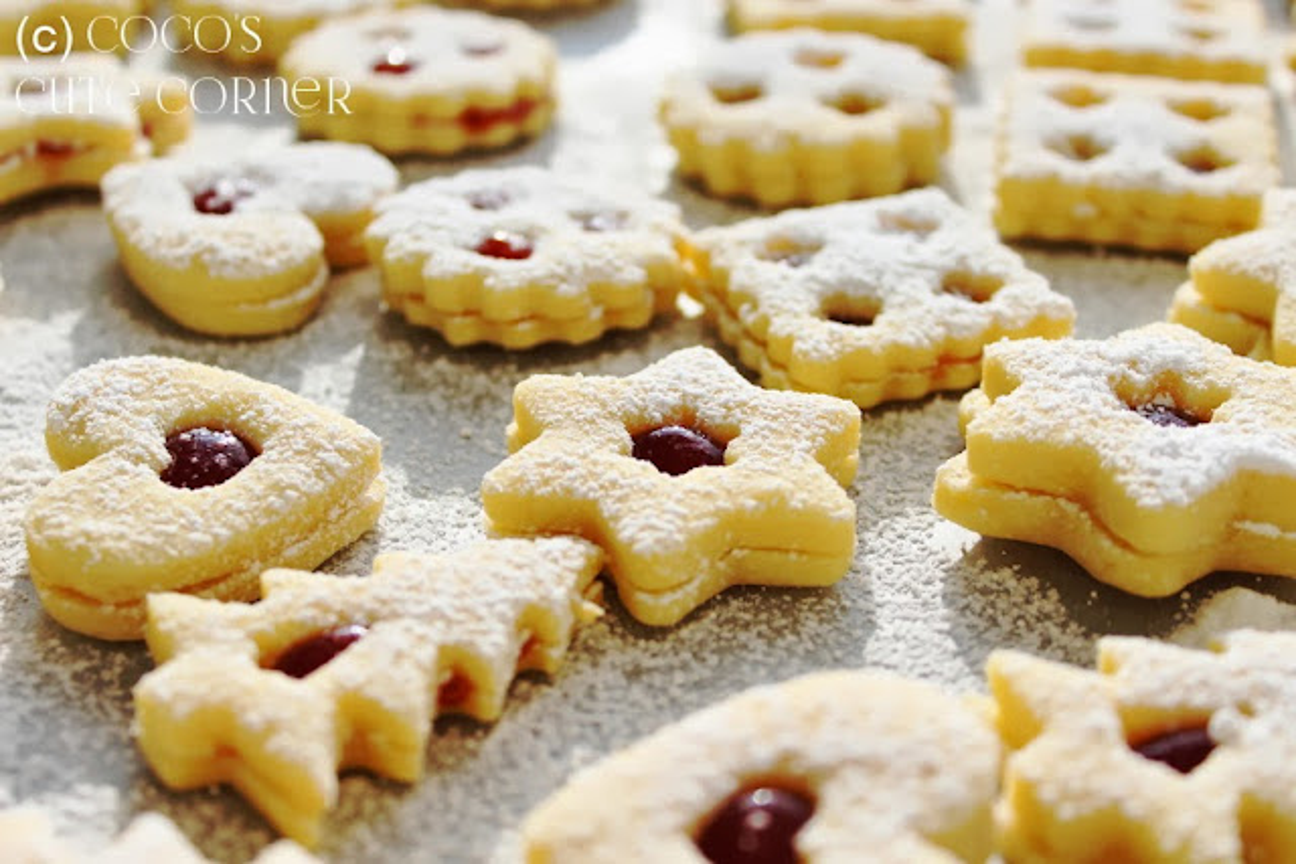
[request] Depth comparison between the square cookie @ (1132, 160) and the red jam filling @ (205, 458): which is farther?
[reply] The square cookie
[request] Please report the distance between the lens and the cookie with cut-out center @ (349, 668). No need to be exact.
[reply] 26 centimetres
[request] What's the span of the cookie with cut-out center @ (349, 668) along its longest direction? No need to be exact.
[reply] 6 centimetres
[request] Please, the length of the square cookie @ (1132, 160)? No need to be exact.
[reply] 5 centimetres
[request] Now find how far the cookie with cut-out center @ (349, 668) is from the square cookie @ (1132, 160). No need to be exact.
[reply] 17 centimetres
